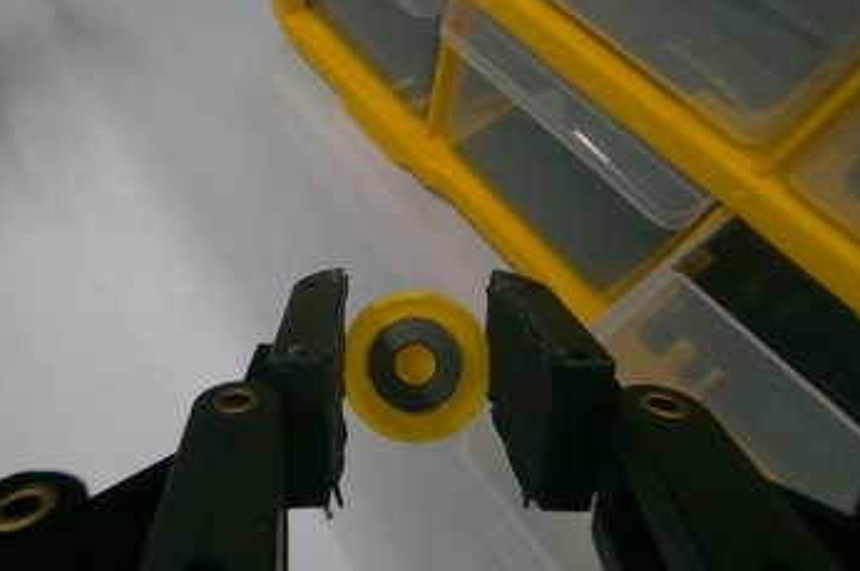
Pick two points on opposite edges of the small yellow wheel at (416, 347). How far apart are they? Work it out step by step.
Real size ≈ 2.4 cm
Edges: (416, 291), (416, 440)
Size in the image = 440 − 291 = 149 px
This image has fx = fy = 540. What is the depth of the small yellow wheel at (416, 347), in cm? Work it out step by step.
Depth = focal length × real size ÷ size in the image = 540 × 2.4 ÷ 149 = 8.7 cm
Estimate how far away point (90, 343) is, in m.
0.242
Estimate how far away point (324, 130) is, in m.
0.307
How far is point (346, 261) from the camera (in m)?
0.265
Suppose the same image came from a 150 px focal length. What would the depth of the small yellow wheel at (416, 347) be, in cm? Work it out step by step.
Depth = focal length × real size ÷ size in the image = 150 × 2.4 ÷ 149 = 2.4 cm
